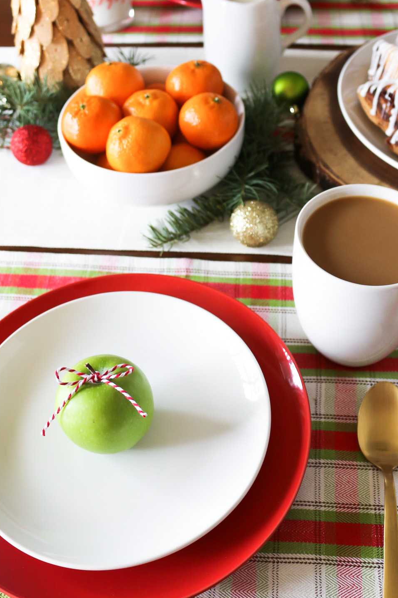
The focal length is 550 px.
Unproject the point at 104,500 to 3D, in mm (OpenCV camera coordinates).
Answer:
(-81, 172, 479)

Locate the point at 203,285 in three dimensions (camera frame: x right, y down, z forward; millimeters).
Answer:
(6, -15, 635)

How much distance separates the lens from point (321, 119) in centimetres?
85

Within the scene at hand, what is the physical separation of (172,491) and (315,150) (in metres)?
0.54

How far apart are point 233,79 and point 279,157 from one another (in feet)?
0.61

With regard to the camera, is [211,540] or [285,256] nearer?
[211,540]

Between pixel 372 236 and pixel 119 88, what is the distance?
1.41ft

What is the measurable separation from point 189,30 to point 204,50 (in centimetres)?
14

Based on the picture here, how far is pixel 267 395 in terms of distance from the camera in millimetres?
505

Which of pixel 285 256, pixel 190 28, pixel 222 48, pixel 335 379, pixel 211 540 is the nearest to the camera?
pixel 211 540

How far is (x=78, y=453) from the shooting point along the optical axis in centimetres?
51

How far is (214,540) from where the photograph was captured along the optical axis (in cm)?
46

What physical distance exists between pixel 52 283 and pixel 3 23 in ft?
2.43

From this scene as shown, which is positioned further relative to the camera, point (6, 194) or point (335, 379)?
point (6, 194)

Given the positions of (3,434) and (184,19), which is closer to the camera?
(3,434)

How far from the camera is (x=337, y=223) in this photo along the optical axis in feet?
1.90

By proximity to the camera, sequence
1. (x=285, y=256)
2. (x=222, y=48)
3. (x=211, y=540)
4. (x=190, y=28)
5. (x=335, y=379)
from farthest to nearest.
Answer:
(x=190, y=28)
(x=222, y=48)
(x=285, y=256)
(x=335, y=379)
(x=211, y=540)

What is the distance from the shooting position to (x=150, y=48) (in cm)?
108

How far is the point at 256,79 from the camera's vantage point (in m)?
0.92

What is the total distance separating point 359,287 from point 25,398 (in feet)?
1.11

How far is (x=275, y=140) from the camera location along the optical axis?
85cm

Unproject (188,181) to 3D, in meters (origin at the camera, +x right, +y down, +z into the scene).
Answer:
(-0.01, -0.16, 0.73)

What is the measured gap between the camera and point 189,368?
565 millimetres
